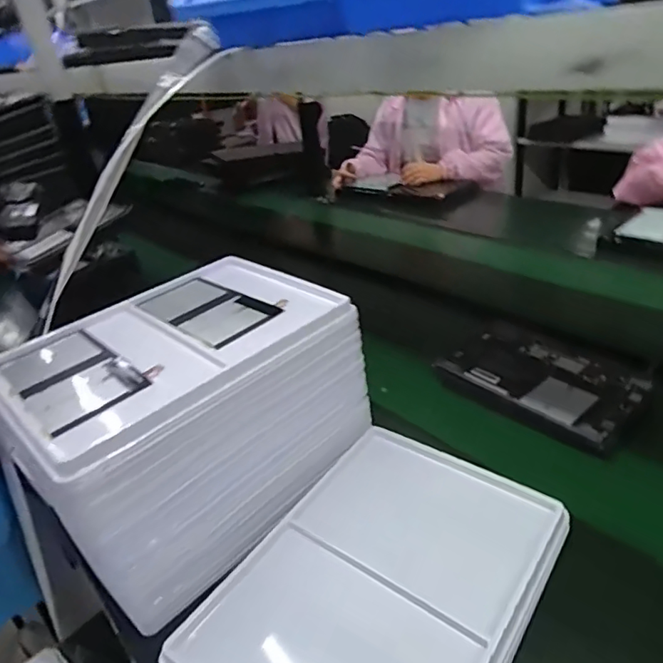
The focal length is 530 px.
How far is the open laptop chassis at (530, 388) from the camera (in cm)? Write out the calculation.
Edge pixels: (455, 351), (635, 421)
Actual span ≈ 26.8 cm
Span in the image = sqrt((635 - 455)^2 + (421 - 351)^2) = 193 px
Distance = focal length * actual span / span in the image = 530 * 26.8 / 193 = 73.6 cm
